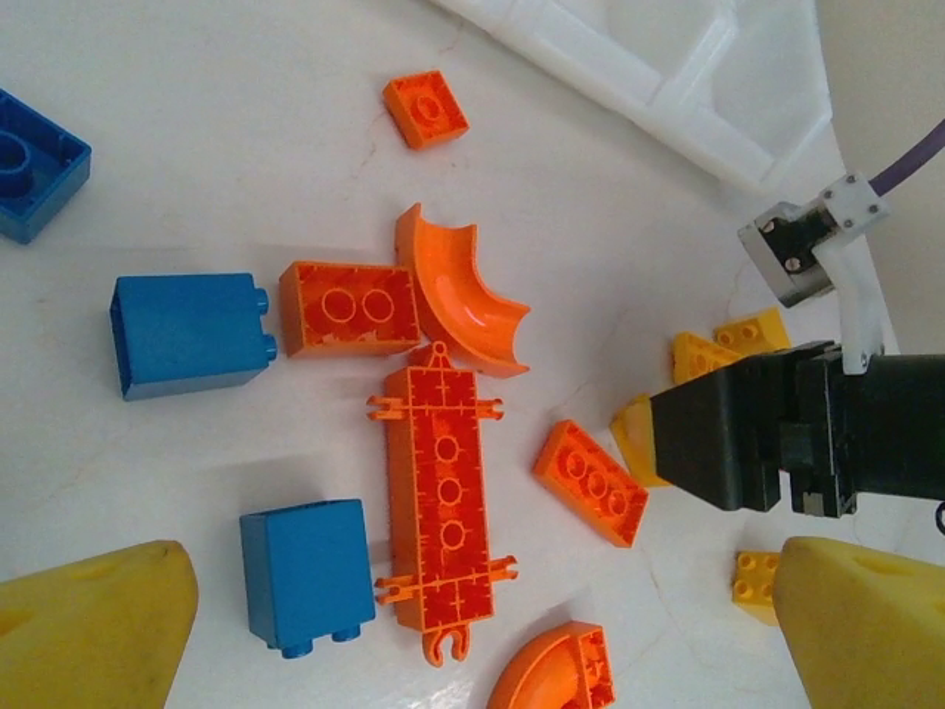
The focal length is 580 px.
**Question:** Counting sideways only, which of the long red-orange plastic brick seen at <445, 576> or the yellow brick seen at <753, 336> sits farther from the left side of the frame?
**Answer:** the yellow brick

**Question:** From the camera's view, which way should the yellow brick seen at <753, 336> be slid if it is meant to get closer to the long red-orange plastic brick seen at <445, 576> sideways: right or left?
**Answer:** left

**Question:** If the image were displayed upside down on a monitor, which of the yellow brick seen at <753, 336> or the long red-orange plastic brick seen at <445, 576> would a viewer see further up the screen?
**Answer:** the long red-orange plastic brick

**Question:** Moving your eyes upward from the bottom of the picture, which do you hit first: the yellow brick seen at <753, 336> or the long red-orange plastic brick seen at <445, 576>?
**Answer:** the long red-orange plastic brick

